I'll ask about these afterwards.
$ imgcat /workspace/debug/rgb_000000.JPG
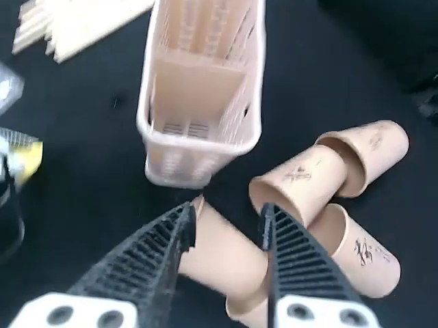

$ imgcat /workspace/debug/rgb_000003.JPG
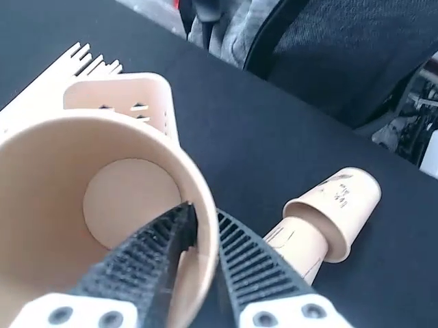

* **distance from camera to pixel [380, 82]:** 561 mm.
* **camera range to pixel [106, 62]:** 414 mm.
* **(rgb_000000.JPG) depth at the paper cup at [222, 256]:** 247 mm.
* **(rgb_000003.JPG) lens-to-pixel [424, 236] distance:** 351 mm.
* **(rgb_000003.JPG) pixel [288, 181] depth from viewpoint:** 364 mm.
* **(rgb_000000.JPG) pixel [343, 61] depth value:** 399 mm.
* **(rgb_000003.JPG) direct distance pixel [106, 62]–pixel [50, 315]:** 394 mm.
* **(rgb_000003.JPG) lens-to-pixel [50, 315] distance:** 72 mm.
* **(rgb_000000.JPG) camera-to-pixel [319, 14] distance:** 406 mm.
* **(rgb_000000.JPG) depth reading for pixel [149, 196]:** 329 mm.
